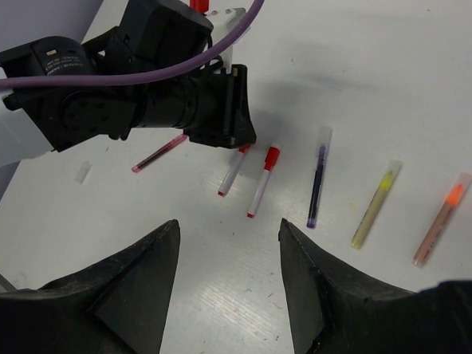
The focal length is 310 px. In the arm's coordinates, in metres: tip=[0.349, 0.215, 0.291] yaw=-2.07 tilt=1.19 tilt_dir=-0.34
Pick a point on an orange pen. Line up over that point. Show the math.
Orange pen: pixel (466, 178)
Going straight down, the gripper lands at: (319, 262)
Offset right in the picture: about 0.174 m
Offset up in the picture: about 0.091 m
Picture right, in the arm's axes = (cos(yaw), sin(yaw)) = (cos(-2.07), sin(-2.07)) = (-0.479, -0.878)
Picture up, in the arm's axes = (-sin(yaw), cos(yaw)) = (0.878, -0.479)
Move = offset right * picture right + offset up * picture up = 0.174 * (-0.479, -0.878) + 0.091 * (0.878, -0.479) = (-0.003, -0.196) m
Goal = tip + move = (0.349, 0.215) + (-0.003, -0.196) = (0.346, 0.019) m
Distance to move = sqrt((-0.003)^2 + (-0.196)^2) = 0.196 m
Lined up before the move (within 0.02 m)? 0.196 >= 0.02, so no
